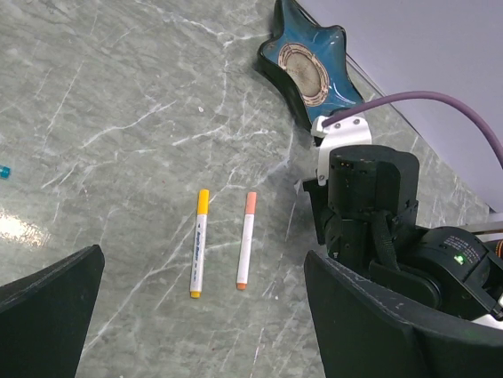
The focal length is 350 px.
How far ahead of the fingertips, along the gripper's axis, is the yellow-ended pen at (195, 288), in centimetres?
10.0cm
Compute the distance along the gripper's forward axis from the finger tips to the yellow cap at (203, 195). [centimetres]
19.8cm
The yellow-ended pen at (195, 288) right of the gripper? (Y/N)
N
